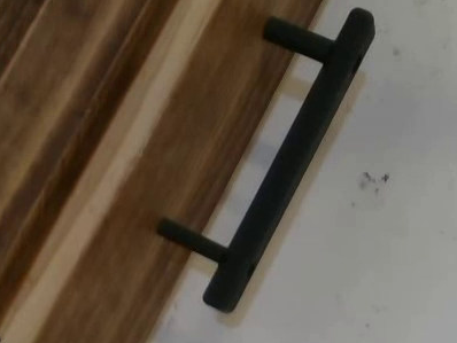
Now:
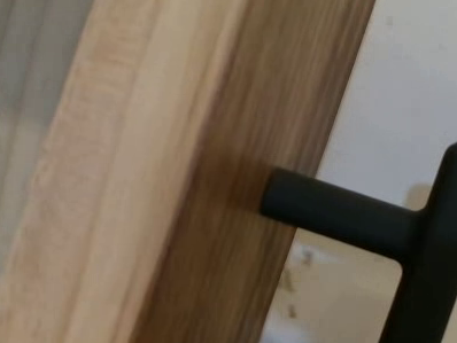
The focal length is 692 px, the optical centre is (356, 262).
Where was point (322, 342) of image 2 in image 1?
out of view
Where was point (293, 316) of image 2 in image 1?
out of view
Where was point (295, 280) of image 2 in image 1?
out of view
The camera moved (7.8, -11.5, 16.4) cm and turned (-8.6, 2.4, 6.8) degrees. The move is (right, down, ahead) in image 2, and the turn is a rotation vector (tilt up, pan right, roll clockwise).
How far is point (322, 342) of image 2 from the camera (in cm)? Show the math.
Same point in image 1: out of view, so can't triangulate
Depth ≈ 24.6 cm
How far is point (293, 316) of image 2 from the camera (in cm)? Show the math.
Same point in image 1: out of view, so can't triangulate
Depth ≈ 24.8 cm
